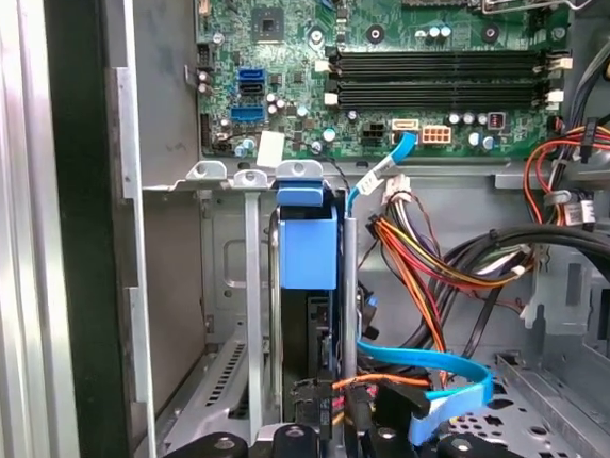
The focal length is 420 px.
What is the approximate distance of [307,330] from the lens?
168 millimetres

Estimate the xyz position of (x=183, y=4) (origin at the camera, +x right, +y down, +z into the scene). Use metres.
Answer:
(-0.079, -0.145, 0.275)

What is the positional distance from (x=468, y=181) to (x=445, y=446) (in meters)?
0.233

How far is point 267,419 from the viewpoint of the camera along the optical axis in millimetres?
174

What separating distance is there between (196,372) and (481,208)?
0.757ft

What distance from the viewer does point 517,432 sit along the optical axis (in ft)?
0.734

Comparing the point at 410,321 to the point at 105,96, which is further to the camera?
the point at 410,321

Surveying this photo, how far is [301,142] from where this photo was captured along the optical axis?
0.971 ft

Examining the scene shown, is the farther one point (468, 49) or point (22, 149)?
point (22, 149)

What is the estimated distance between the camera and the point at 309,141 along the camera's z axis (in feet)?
0.977

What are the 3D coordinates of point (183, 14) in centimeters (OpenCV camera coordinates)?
(-7.8, -13.9, 27.4)

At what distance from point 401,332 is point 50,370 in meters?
0.287

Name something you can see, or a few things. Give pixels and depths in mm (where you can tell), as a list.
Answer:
- flat blue cable (450, 362)
- disk (310, 248): 160 mm

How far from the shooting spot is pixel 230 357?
28.2cm

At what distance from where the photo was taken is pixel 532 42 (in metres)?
0.285

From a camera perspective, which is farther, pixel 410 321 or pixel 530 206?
pixel 410 321

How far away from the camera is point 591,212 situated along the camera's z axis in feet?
0.818

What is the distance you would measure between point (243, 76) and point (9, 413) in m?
0.335
